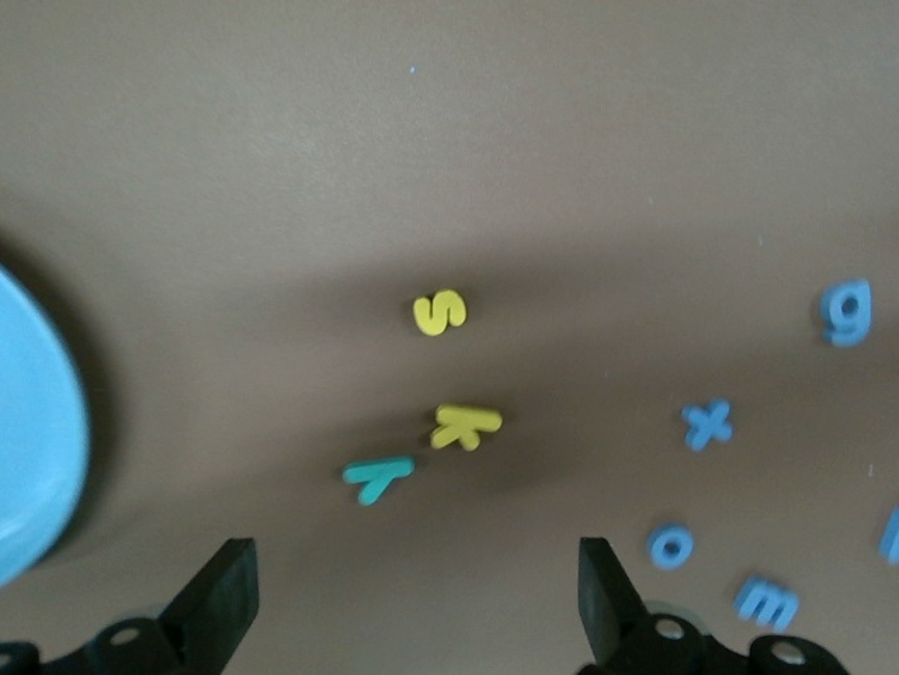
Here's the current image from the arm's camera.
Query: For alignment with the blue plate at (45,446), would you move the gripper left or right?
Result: Left.
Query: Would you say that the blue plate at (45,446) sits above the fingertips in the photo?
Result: Yes.
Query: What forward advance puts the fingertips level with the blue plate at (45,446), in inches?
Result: 3.5 in.
